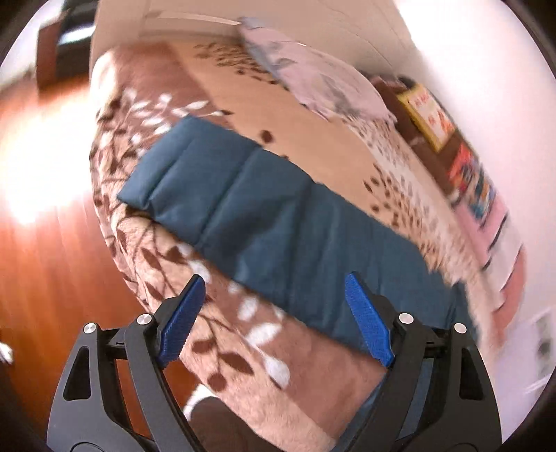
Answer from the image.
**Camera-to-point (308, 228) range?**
Approx. 19.7 cm

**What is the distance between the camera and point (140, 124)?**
Approx. 19.4 cm

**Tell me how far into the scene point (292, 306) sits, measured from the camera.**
Approx. 16.2 cm

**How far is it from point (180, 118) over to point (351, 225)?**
Approx. 24.2 cm

